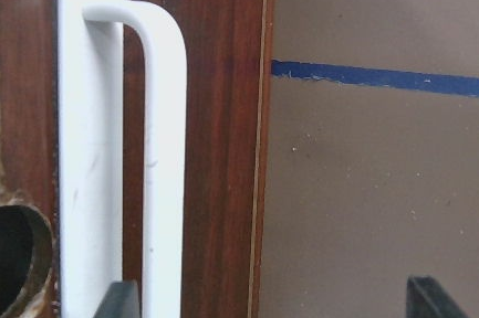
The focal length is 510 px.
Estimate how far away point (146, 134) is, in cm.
15.6
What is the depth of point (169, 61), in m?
0.155
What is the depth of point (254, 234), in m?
0.316
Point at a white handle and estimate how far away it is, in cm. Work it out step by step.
Pixel: (92, 8)
Edge pixels: (60, 152), (184, 151)
Size in pixels = sqrt((184 - 60)^2 + (152 - 151)^2) = 124 px
True size: about 3.9 cm
Distance = focal length * true size / size in pixels = 510 * 3.9 / 124 = 16.0 cm
